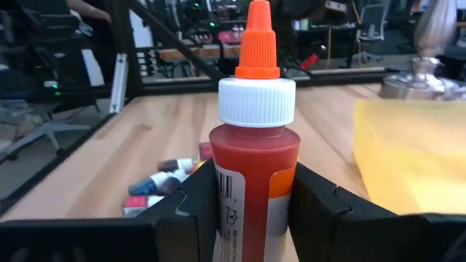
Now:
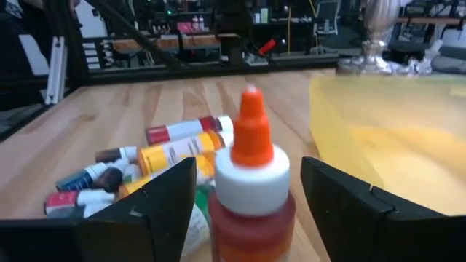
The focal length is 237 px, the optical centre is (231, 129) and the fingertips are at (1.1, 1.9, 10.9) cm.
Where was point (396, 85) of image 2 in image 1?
[448, 109]
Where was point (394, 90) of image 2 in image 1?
[445, 114]
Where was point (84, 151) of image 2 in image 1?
[145, 159]
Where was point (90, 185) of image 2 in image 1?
[155, 191]
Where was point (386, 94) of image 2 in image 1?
[437, 118]
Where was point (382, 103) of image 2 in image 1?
[431, 127]
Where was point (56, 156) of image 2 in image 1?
[123, 162]
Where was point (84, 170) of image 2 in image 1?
[149, 178]
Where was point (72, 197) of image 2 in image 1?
[143, 201]
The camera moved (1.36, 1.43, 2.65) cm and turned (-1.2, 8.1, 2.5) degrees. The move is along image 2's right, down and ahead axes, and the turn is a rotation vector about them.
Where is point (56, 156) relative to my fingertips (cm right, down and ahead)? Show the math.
Same point in image 1: (123, 162)
Lens distortion: small, but the shift is too small to rely on once the turn is undone
Estimated depth: about 26.6 cm
Right of the camera: about -19.9 cm
Down from the camera: about 3.2 cm
From the fingertips = (right, down, depth) - fingertips = (-19.9, 3.2, 26.6) - (1.1, 1.9, 10.9) = (-21.0, 1.3, 15.7) cm
Between the fingers? no
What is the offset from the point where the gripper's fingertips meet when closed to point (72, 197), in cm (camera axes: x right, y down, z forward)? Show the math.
Same point in image 1: (143, 201)
Lens distortion: small
Corrected for the turn = (143, 201) rotated by (1.2, -8.1, -2.5) degrees = (107, 205)
Parallax in x = 107 - 72 = 35 px
Pixels from centre = 107 - 231 = -124 px
Depth = (focal length * move right - pixels from centre * move ahead) / parallax = (237 * 1.36 - (-124) * 2.65) / 35 = (322.32 - (-328.6)) / 35 = 650.92 / 35 = 18.6 cm
Right of the camera: about -12.7 cm
Down from the camera: about 5.5 cm
From the fingertips = (right, down, depth) - fingertips = (-12.7, 5.5, 18.6) - (1.1, 1.9, 10.9) = (-13.8, 3.6, 7.7) cm
Between the fingers? no
